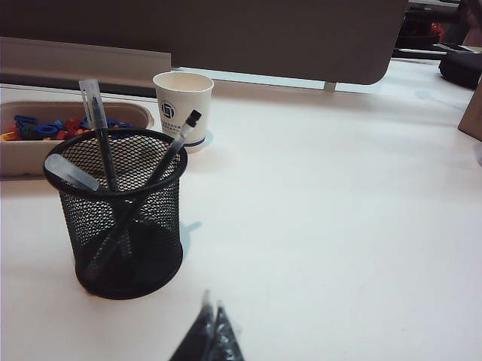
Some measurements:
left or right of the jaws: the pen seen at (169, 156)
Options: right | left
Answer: left
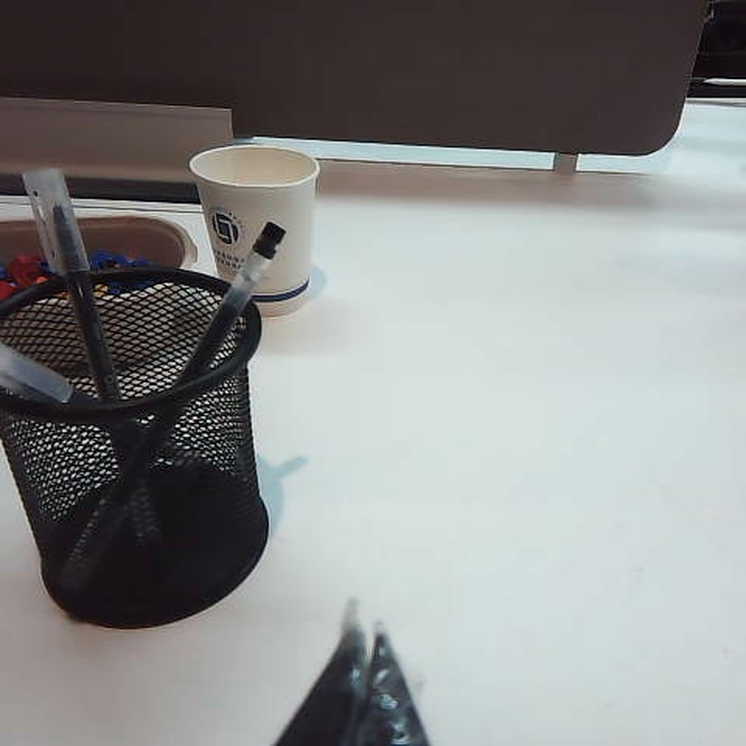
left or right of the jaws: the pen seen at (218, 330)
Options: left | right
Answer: left
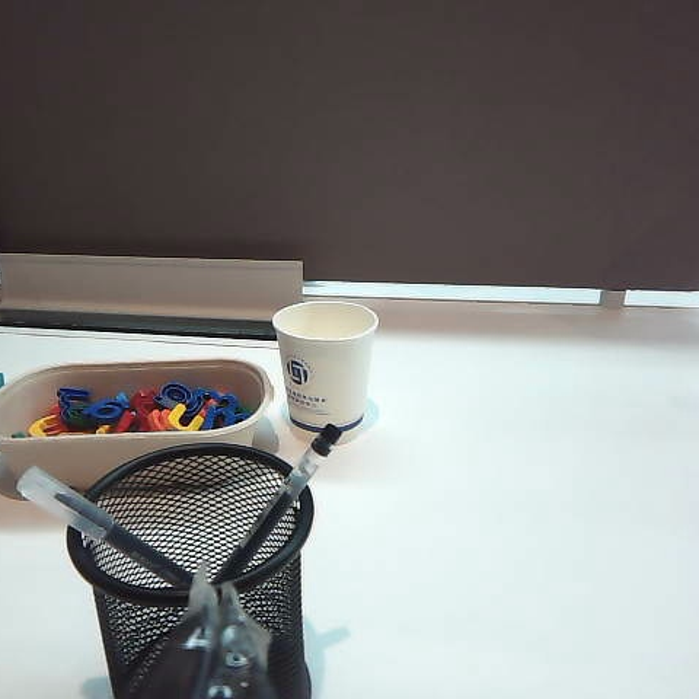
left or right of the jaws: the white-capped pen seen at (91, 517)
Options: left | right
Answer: left
